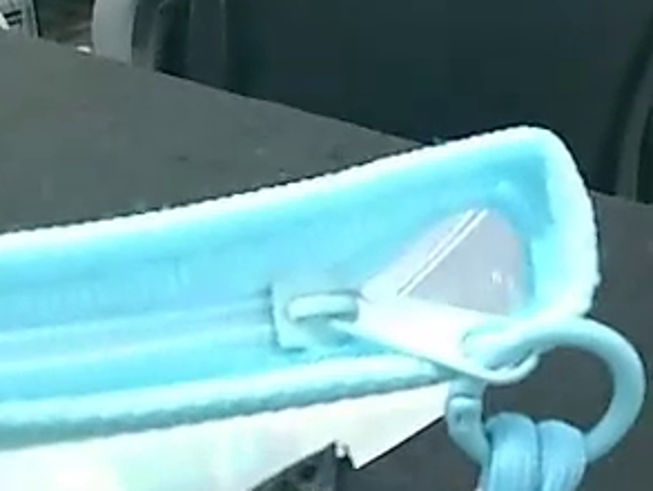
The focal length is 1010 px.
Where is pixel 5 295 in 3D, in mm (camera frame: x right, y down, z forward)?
(-36, 6, 120)

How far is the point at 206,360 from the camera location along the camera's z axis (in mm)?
130

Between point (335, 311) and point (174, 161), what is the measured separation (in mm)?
356

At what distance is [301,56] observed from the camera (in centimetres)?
60.1

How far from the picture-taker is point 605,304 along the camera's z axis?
1.240 ft

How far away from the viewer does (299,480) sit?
121 mm

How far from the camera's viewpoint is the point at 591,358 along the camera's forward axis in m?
0.350

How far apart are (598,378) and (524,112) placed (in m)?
0.264

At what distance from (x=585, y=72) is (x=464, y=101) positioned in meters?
0.070

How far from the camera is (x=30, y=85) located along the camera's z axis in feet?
1.793

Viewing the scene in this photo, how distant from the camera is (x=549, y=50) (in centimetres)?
55.3

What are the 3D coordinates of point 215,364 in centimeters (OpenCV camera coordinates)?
(-1.4, 1.5, 13.0)

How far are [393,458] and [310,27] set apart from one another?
339 mm

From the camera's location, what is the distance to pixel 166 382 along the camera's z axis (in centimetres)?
13.0

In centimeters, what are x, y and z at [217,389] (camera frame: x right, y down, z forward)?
(-1.4, 1.8, 12.9)

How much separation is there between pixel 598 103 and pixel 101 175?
0.279 m

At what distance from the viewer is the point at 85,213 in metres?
0.439
